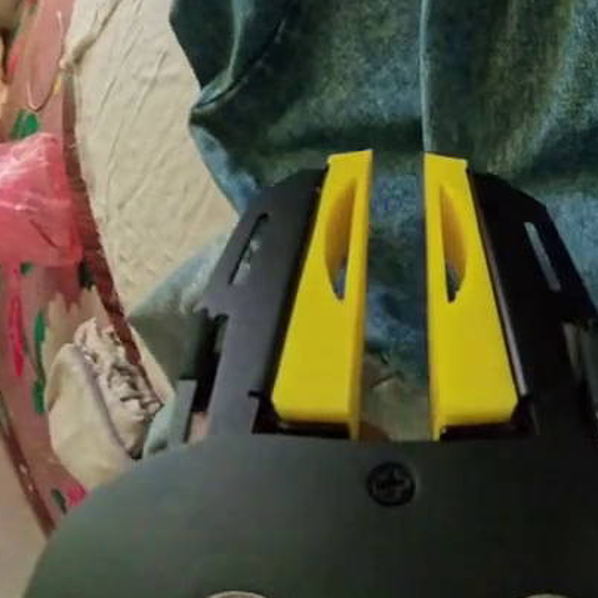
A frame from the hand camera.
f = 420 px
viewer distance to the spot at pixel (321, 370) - 3 inches
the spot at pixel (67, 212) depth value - 25 inches
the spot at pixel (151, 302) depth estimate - 10 inches
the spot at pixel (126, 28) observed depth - 15 inches
